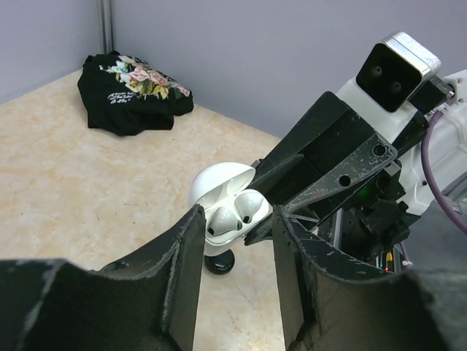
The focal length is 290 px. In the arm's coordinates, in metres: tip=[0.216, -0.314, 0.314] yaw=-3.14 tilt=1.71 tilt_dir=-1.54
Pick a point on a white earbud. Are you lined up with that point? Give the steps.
White earbud: at (249, 204)
Where the gripper would land if it went straight down: (237, 217)
Error right in the picture ≈ 0.005 m
Error up in the picture ≈ 0.008 m
Picture right, in the arm's axes = (cos(yaw), sin(yaw)) = (cos(-3.14), sin(-3.14)) = (-1.000, -0.002)
Picture up, in the arm's axes = (-sin(yaw), cos(yaw)) = (0.002, -1.000)
Move = error right × picture right + error up × picture up = 0.005 × (-1.000, -0.002) + 0.008 × (0.002, -1.000) = (-0.005, -0.008) m
Target = tip + move = (0.216, -0.314) + (-0.005, -0.008) = (0.211, -0.322) m
Length of the move = √((-0.005)² + (-0.008)²) = 0.009 m
Lined up (within 0.02 m)? 0.009 < 0.02, so yes
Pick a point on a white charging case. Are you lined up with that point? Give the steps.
White charging case: at (216, 188)
Where the gripper would land if it went straight down: (237, 217)
Error right in the picture ≈ -0.014 m
Error up in the picture ≈ 0.009 m
Picture right, in the arm's axes = (cos(yaw), sin(yaw)) = (cos(-3.14), sin(-3.14)) = (-1.000, -0.002)
Picture up, in the arm's axes = (-sin(yaw), cos(yaw)) = (0.002, -1.000)
Move = error right × picture right + error up × picture up = -0.014 × (-1.000, -0.002) + 0.009 × (0.002, -1.000) = (0.014, -0.009) m
Target = tip + move = (0.216, -0.314) + (0.014, -0.009) = (0.230, -0.323) m
Length of the move = √(0.014² + (-0.009)²) = 0.017 m
Lined up (within 0.02 m)? 0.017 < 0.02, so yes
